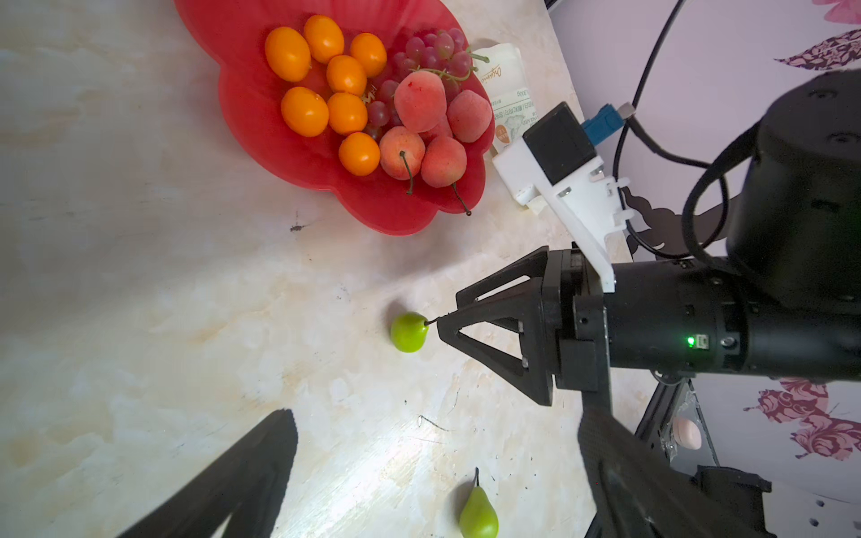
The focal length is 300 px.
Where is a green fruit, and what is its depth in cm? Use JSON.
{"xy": [408, 327], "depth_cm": 24.1}
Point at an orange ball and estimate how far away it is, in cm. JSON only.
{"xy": [345, 71], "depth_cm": 24.6}
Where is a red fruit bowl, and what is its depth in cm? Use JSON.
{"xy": [231, 27], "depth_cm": 19.7}
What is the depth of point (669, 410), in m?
0.54
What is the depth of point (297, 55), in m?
0.23
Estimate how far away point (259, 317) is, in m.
0.20
